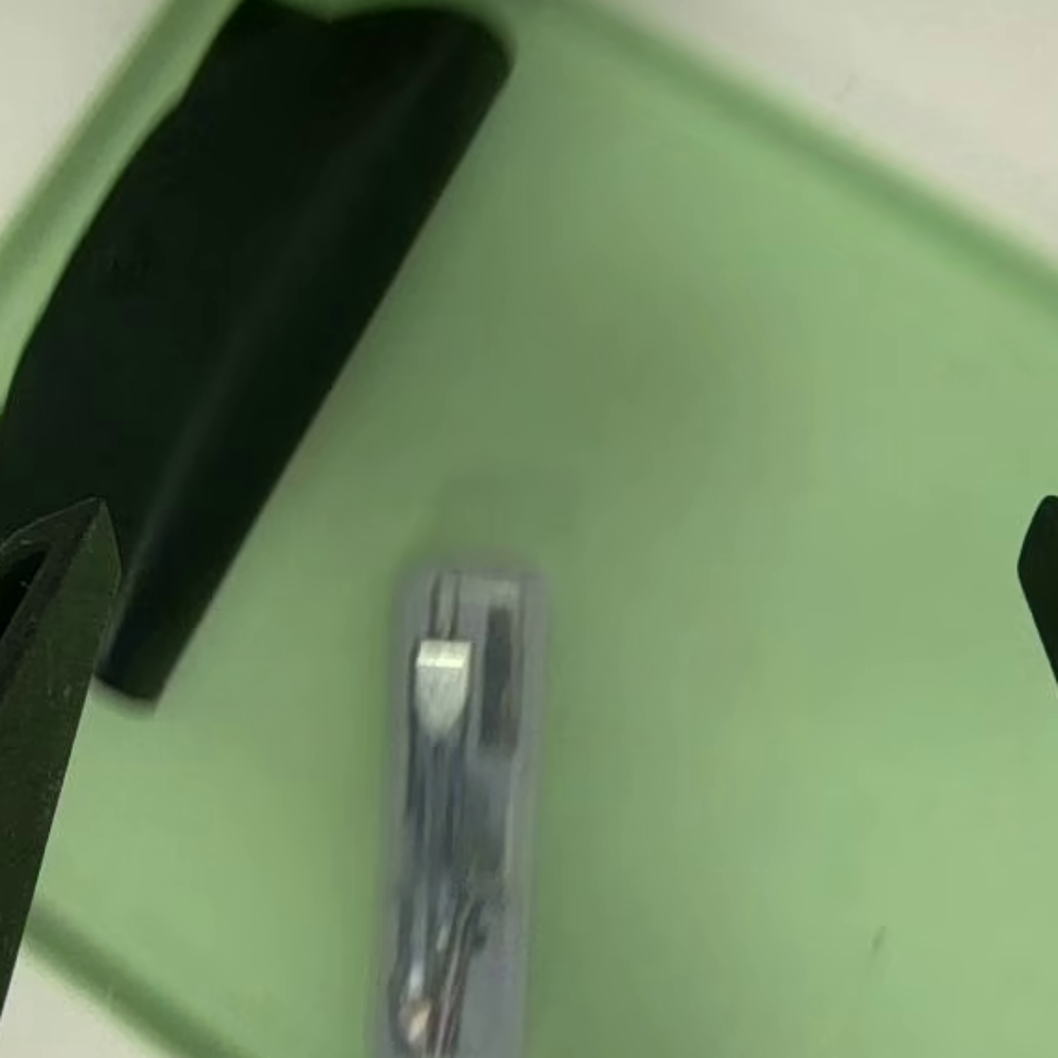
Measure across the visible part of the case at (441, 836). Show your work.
Physical size ≈ 3.3 cm
Edge pixels: (392, 834), (531, 842)
Apparent size = √((531 − 392)² + (842 − 834)²) = 139 px
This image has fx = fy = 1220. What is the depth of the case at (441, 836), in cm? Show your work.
Distance from the camera = focal length × physical size ÷ apparent size = 1220 × 3.3 ÷ 139 = 29.0 cm
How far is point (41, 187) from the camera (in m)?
0.311
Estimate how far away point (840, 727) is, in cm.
28.7
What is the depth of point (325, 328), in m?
0.278
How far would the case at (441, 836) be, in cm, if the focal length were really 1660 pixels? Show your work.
Distance from the camera = focal length × physical size ÷ apparent size = 1660 × 3.3 ÷ 139 = 39.4 cm
